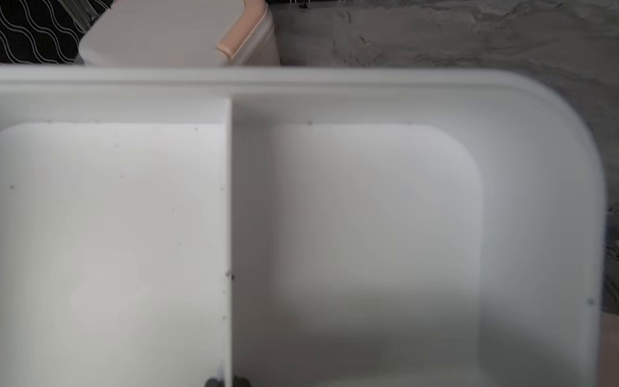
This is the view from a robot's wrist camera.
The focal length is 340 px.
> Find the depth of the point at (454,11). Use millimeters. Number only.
552
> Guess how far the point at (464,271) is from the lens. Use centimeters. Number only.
12.7
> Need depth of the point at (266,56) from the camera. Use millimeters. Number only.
402
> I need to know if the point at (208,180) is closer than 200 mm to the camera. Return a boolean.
true
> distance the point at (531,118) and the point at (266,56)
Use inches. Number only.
13.4
